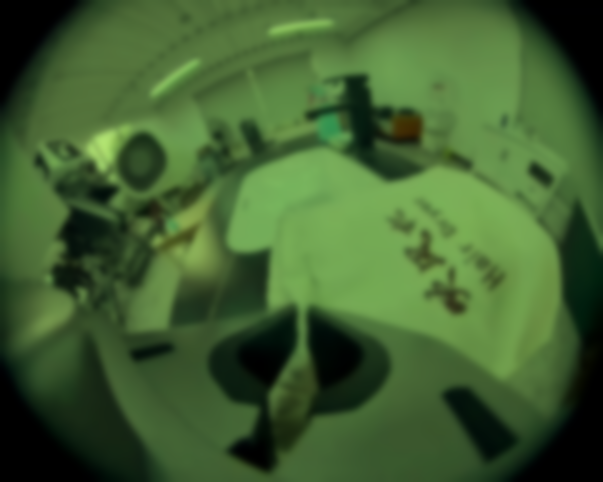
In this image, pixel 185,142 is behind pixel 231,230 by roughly 2.85 m.
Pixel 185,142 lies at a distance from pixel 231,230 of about 5.33 m.
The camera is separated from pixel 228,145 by 2.77 m.
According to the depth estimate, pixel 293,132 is 3.63 m from the camera.
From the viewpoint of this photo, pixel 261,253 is 0.17 m away.
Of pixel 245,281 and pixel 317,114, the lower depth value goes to pixel 245,281.
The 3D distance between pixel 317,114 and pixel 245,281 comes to 0.33 m.
